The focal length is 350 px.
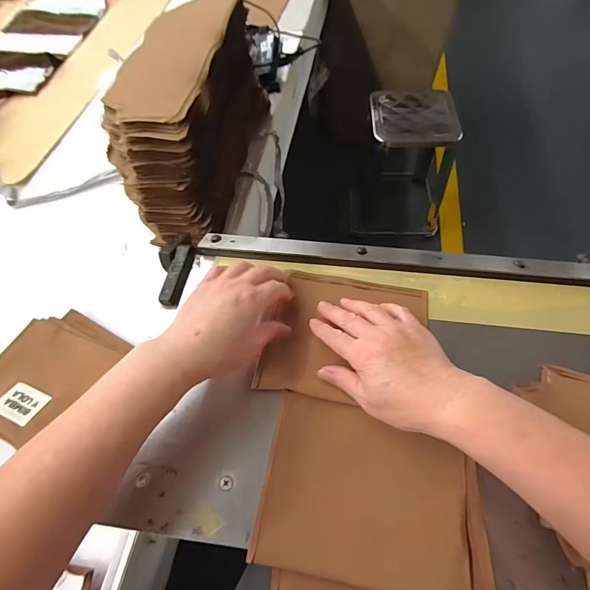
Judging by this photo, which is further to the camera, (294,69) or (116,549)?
(294,69)

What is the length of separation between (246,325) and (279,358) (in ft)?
0.222

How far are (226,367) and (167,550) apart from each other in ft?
1.199

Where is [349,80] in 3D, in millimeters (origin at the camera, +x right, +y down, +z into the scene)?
(250, -983, 1588)

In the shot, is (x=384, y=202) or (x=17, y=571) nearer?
(x=17, y=571)

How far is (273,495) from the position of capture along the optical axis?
0.301 m

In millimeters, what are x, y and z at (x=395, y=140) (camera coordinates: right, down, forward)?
(335, -517, 1159)

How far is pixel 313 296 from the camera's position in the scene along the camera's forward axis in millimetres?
398

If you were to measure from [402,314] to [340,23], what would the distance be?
5.171 ft

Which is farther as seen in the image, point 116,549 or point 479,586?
point 116,549

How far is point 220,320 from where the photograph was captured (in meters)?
0.297

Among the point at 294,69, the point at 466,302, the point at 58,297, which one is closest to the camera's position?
the point at 466,302

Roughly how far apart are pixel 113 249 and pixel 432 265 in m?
0.517

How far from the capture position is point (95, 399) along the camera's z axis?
0.256 m

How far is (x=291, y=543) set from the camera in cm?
28.2

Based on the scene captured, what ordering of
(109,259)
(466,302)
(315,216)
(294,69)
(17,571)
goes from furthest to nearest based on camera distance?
(315,216) > (294,69) > (109,259) > (466,302) > (17,571)

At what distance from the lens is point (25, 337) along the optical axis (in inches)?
19.67

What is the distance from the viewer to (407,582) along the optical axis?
0.255 metres

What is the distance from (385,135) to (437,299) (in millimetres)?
947

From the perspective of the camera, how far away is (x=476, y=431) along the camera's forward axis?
0.251 meters

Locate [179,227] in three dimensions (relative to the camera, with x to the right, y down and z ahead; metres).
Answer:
(-0.172, -0.101, 0.525)

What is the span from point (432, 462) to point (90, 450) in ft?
0.852

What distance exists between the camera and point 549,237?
6.843 ft
